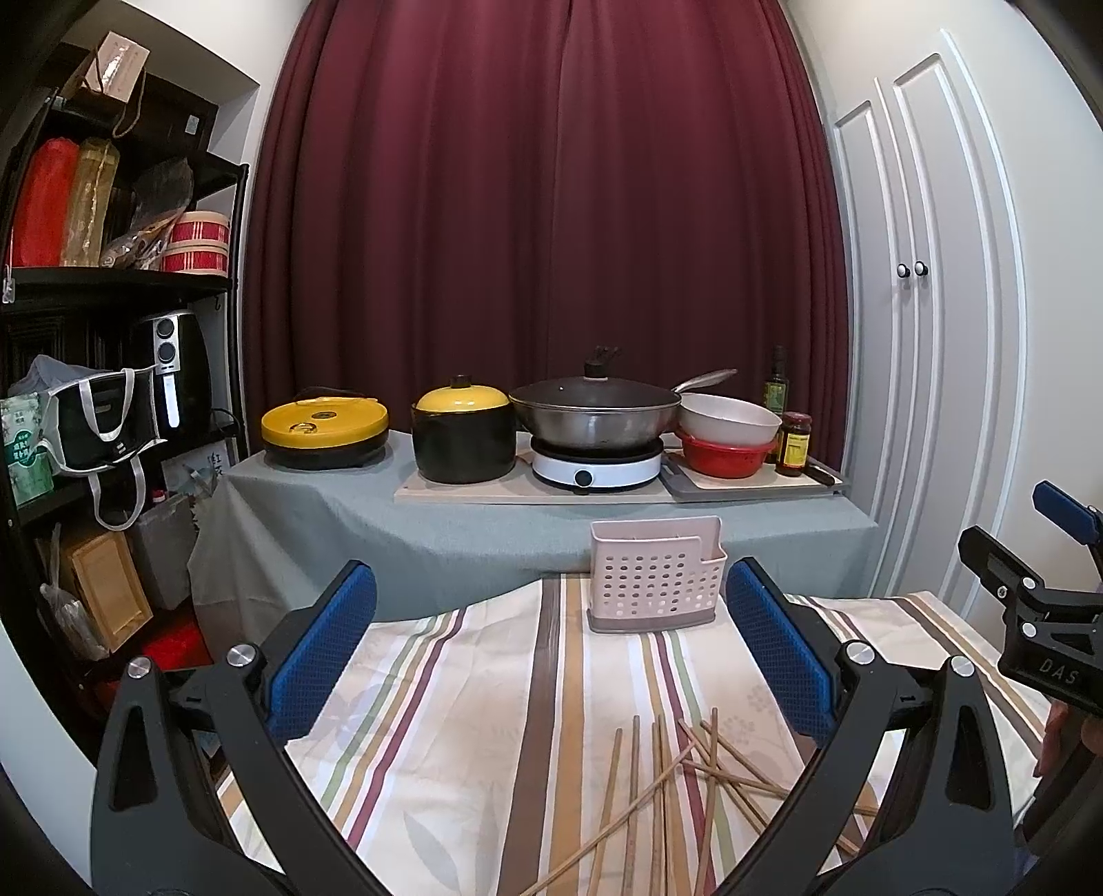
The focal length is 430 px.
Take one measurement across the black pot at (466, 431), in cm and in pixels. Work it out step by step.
Physical span ≈ 21.6 cm
Edge pixels: (462, 375), (466, 483)
Span in pixels = √((466 − 462)² + (483 − 375)²) = 108 px
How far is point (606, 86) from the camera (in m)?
0.870
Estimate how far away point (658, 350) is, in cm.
115.2
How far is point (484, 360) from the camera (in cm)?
117.1
